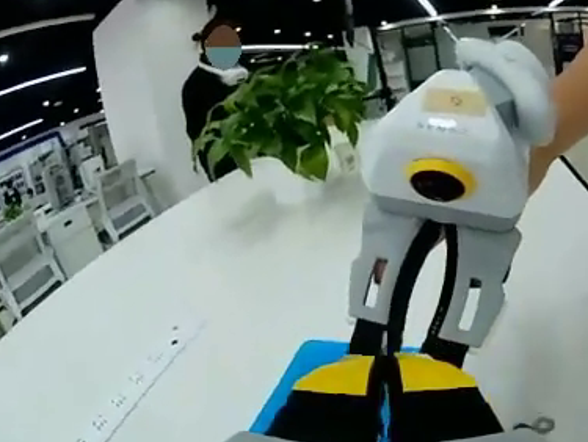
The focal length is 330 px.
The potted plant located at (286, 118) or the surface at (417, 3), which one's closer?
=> The potted plant located at (286, 118).
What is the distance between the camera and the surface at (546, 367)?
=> 0.19 m.
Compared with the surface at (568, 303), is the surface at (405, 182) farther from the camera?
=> No.
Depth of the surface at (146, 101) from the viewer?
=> 2.77 m.
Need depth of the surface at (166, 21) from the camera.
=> 2.78 m.
